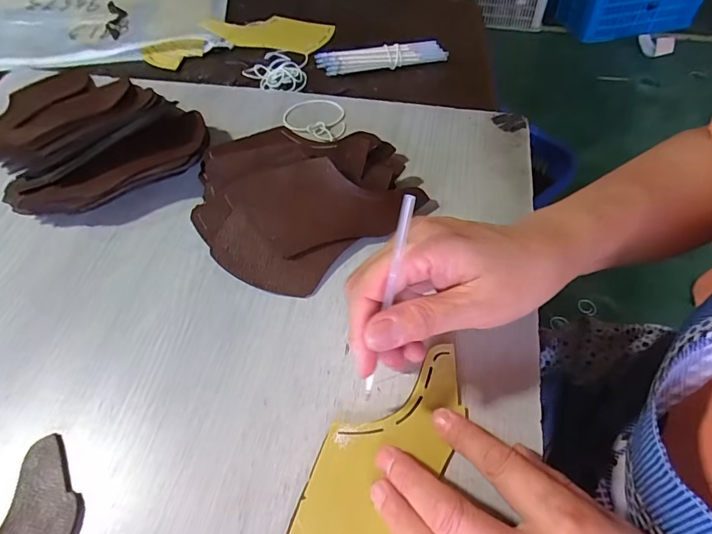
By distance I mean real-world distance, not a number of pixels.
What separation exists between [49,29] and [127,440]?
0.567 m

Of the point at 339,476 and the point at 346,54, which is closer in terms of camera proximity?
the point at 339,476

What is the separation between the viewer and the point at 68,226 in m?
0.373

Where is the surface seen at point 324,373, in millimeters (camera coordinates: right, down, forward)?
(-19, 68, 282)

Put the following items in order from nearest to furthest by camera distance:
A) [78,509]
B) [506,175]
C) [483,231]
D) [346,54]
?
[483,231]
[78,509]
[506,175]
[346,54]

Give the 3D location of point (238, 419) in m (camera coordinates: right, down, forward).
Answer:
(-0.069, 0.092, 0.269)

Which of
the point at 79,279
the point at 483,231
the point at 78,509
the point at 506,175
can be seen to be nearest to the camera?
the point at 483,231

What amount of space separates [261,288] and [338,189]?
9.4 centimetres

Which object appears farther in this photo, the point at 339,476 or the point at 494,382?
the point at 494,382

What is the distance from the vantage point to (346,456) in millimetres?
248

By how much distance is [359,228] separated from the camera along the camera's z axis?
1.108ft

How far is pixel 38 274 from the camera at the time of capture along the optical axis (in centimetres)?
34.6

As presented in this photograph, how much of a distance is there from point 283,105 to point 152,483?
0.357 m

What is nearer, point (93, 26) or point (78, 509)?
point (78, 509)

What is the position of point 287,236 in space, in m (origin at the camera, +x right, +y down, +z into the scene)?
(-0.049, -0.023, 0.332)

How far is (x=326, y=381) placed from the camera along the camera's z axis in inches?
10.98

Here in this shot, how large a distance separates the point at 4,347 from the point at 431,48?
473 mm

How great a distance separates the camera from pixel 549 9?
6.752ft

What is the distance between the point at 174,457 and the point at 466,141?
347 mm

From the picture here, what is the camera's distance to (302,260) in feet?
1.078

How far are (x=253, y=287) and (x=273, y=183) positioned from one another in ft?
0.266

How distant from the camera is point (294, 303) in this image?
1.038ft

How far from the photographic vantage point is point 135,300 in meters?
0.327
